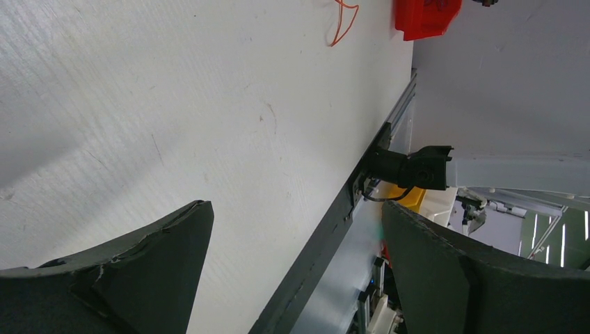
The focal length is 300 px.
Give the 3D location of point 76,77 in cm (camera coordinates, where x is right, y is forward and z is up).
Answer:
(-11.2, 14.9, 4.6)

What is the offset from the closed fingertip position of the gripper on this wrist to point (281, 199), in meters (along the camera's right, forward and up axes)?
(-0.019, 0.204, -0.015)

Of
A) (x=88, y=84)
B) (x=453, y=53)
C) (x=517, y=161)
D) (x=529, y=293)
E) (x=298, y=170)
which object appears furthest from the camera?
(x=453, y=53)

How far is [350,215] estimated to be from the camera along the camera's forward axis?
59.8 centimetres

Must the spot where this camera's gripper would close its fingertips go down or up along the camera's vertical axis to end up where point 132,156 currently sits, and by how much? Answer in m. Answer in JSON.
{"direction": "up", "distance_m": 0.027}

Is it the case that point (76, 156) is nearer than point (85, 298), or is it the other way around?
point (85, 298)

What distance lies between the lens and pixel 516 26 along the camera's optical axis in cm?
59.5

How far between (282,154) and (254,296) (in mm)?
175

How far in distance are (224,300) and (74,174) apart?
0.673 feet

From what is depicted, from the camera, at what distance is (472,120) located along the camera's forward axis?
0.769 m

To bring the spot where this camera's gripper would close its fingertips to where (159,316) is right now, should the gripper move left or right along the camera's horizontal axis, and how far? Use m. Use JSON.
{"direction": "left", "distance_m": 0.042}

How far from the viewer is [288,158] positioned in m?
0.341

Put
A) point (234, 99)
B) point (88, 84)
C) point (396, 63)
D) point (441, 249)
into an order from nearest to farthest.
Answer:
point (441, 249) < point (88, 84) < point (234, 99) < point (396, 63)

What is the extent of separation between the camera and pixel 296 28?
0.291 metres

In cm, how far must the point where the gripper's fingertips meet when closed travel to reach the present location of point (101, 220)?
12.2

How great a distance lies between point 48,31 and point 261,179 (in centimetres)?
20.1

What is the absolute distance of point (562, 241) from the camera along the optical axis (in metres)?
3.240

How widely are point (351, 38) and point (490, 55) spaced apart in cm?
44.1

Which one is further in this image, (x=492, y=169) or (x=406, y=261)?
(x=492, y=169)

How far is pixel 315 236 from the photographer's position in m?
0.471

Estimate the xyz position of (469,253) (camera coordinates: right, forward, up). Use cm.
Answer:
(4.6, 8.0, -2.2)

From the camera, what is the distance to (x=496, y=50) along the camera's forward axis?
640 millimetres

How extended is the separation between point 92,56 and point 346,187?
1.431ft

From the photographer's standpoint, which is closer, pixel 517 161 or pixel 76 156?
pixel 76 156

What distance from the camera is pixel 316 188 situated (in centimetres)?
42.6

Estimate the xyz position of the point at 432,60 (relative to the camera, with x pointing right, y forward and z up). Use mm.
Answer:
(320, 721, 265)

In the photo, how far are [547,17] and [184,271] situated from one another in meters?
0.757
